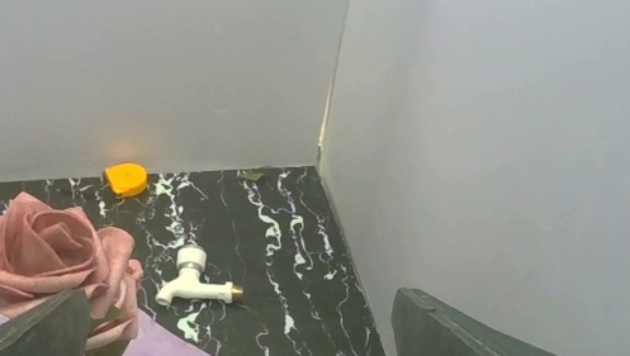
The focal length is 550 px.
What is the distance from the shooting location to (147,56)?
28.88 inches

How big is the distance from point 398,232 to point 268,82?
1.054 ft

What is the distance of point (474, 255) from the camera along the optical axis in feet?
1.524

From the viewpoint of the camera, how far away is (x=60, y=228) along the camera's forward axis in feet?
0.520

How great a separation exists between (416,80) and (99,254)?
0.442 meters

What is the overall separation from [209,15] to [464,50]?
1.226 feet

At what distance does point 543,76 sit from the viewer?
0.381 m

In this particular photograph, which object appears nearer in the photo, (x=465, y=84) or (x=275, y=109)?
(x=465, y=84)

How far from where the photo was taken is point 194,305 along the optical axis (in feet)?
2.227

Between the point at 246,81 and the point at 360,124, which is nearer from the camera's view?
the point at 360,124

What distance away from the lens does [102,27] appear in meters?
0.691

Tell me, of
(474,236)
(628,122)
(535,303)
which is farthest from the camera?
(474,236)

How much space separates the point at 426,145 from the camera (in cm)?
54.5

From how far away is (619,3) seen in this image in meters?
0.321

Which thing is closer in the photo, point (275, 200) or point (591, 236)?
point (591, 236)

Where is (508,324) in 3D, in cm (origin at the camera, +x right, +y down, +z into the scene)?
(14.3, 11.0, 42.1)

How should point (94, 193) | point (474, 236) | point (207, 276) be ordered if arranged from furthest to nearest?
point (94, 193) > point (207, 276) > point (474, 236)

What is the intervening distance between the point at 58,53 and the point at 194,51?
6.97 inches

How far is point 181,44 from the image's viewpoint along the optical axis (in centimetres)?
73.7

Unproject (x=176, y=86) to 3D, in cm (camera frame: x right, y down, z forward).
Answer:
(-19.7, -12.9, 77.5)

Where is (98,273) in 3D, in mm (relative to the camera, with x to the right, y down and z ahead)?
(-70, 30, 169)

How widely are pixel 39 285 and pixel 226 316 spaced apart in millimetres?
543

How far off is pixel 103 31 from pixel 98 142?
176 mm
